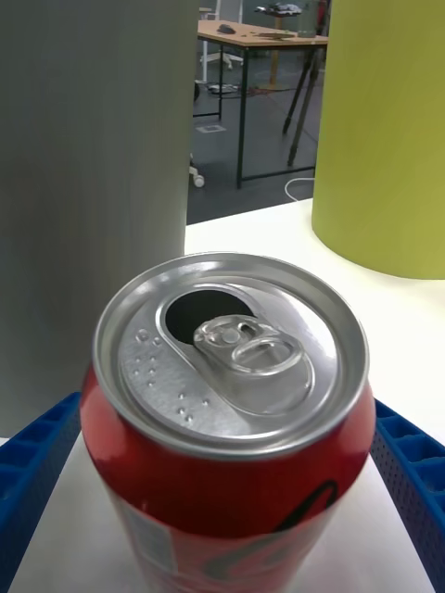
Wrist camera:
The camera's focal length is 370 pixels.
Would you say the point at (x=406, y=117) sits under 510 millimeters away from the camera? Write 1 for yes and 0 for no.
1
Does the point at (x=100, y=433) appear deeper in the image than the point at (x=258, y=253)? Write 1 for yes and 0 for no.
0
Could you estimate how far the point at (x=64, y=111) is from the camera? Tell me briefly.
97 millimeters from the camera.
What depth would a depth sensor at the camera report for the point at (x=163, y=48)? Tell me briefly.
That's 114 millimeters.
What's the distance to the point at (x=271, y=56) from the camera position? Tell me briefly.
About 3755 millimeters.
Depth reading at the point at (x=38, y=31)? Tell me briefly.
I'd say 83 millimeters.
